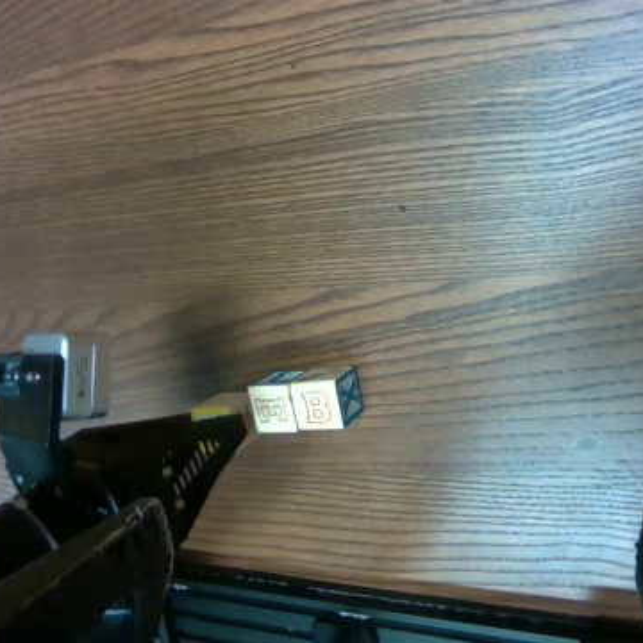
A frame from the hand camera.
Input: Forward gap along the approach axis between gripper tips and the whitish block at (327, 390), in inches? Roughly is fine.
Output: 8
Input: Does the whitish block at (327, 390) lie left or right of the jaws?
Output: left
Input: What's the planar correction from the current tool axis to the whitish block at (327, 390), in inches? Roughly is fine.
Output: left by 2 / down by 4
